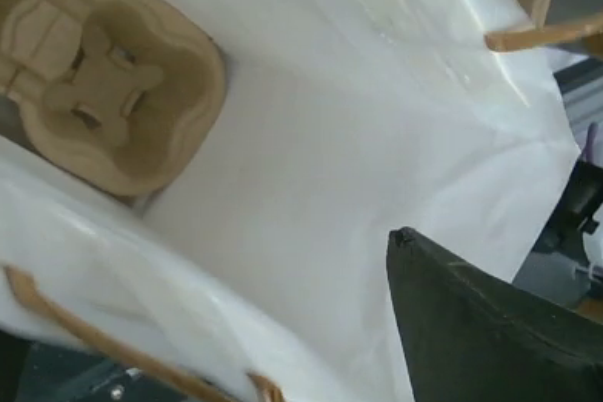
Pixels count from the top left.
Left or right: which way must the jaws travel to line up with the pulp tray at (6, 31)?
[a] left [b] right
[a] left
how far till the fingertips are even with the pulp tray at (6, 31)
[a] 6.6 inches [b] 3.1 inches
[a] 6.6 inches
